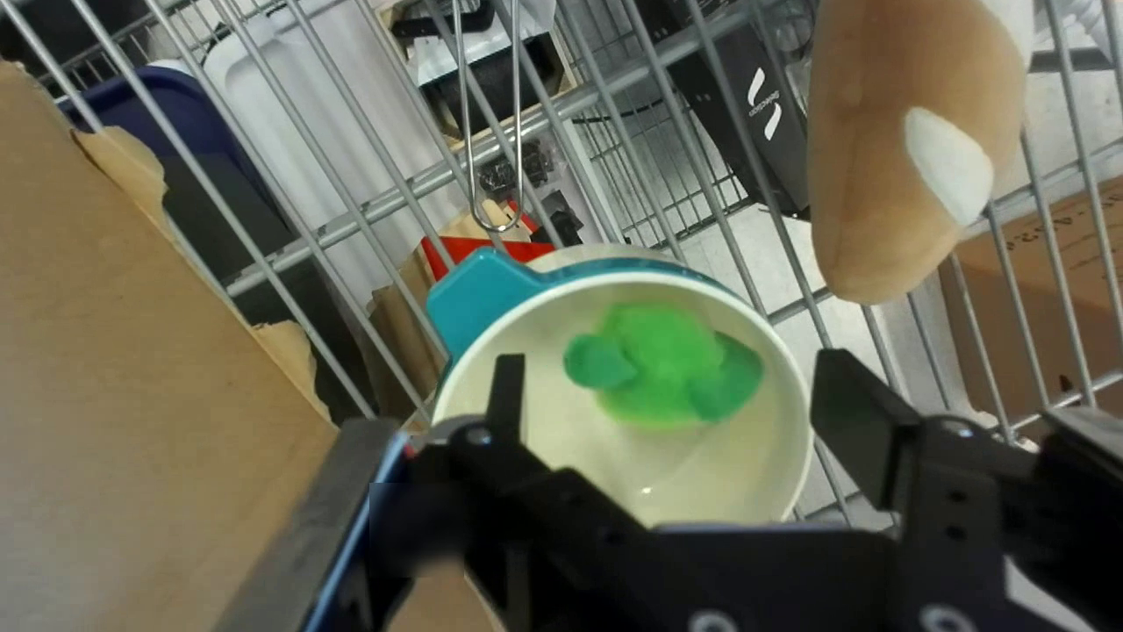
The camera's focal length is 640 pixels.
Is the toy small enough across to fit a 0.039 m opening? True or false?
False

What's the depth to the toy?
Around 0.211 m

